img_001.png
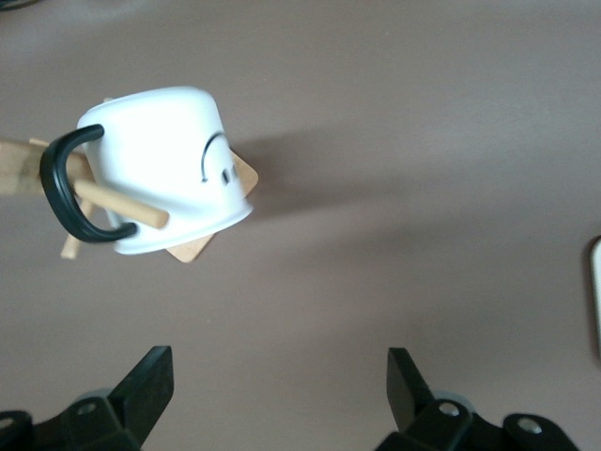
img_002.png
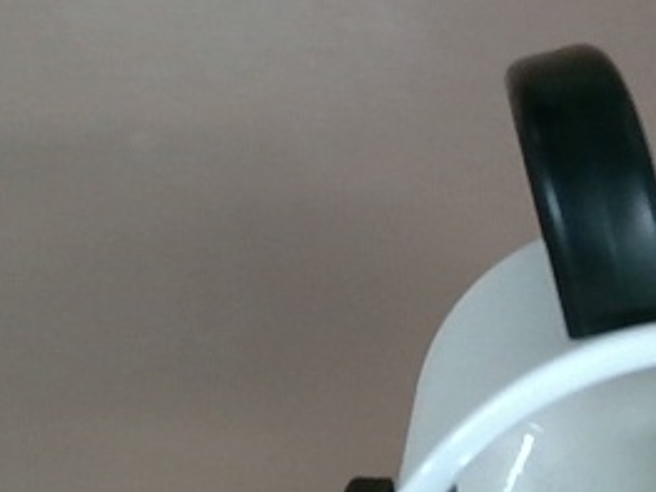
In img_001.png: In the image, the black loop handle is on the left.
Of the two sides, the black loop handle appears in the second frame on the right.
